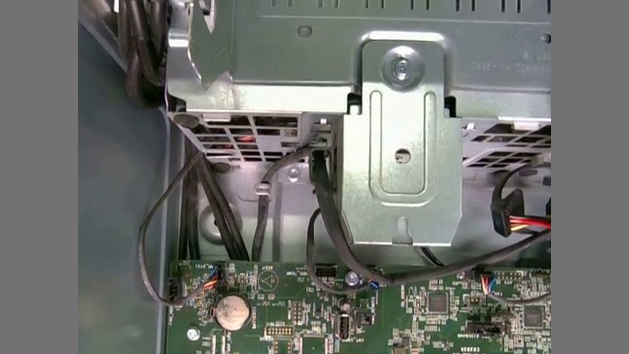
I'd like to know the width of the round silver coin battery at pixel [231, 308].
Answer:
I'd estimate 2.3 cm.
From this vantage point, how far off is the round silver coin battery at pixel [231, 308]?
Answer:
Around 22.5 cm.
